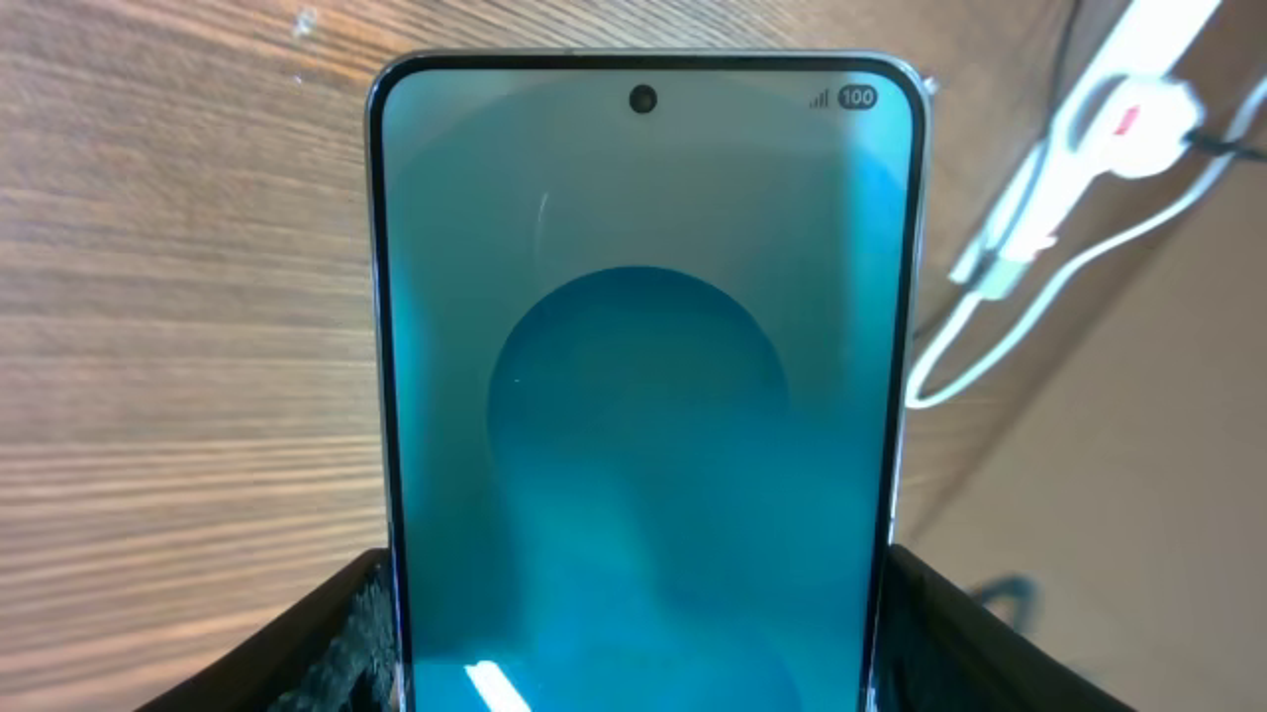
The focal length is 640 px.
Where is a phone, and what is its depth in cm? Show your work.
Pixel: (644, 208)
Endpoints: (381, 382), (901, 382)
Size in the image = 901 - 381 = 520 px
Physical size ≈ 6.7 cm
Depth = focal length * physical size / size in the image = 640 * 6.7 / 520 = 8.2 cm
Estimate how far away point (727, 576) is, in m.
0.089
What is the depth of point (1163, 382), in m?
0.688
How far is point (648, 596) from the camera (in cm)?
9.0
